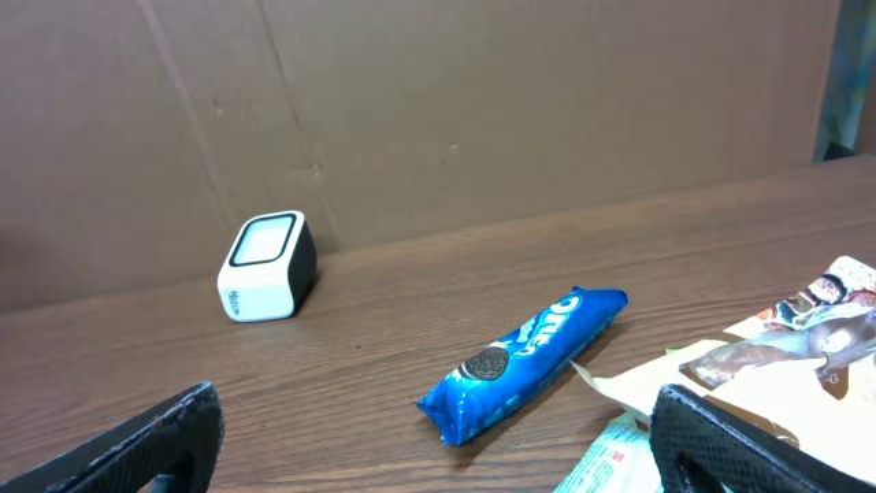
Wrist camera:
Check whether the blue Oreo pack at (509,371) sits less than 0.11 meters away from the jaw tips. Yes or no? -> no
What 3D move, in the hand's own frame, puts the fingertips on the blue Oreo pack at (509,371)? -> right by 0.052 meters; down by 0.141 meters; forward by 0.176 meters
